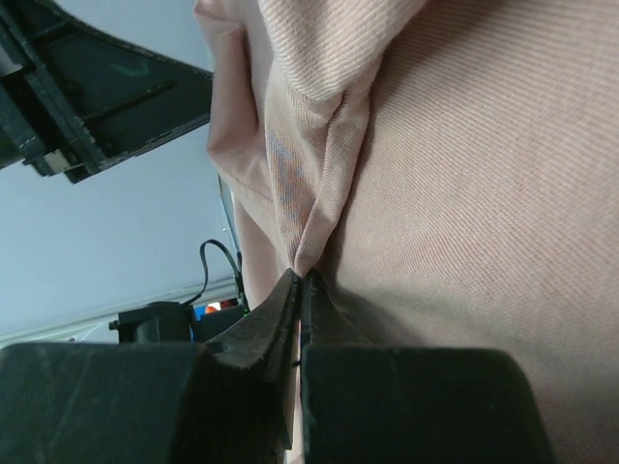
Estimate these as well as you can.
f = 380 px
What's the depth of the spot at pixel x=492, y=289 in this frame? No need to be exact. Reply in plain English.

In this image, the depth of the spot at pixel x=492, y=289 is roughly 0.06 meters.

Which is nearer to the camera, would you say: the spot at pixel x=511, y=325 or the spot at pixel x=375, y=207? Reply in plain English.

Comparing the spot at pixel x=511, y=325 with the spot at pixel x=375, y=207, the nearer to the camera is the spot at pixel x=511, y=325.

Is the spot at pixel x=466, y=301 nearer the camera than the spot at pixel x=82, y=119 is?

Yep.

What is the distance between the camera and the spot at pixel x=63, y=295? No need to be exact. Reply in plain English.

The estimated depth of the spot at pixel x=63, y=295 from the camera is 0.68 meters.

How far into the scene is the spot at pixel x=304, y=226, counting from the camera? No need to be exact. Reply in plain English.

The depth at the spot at pixel x=304, y=226 is 0.13 meters.

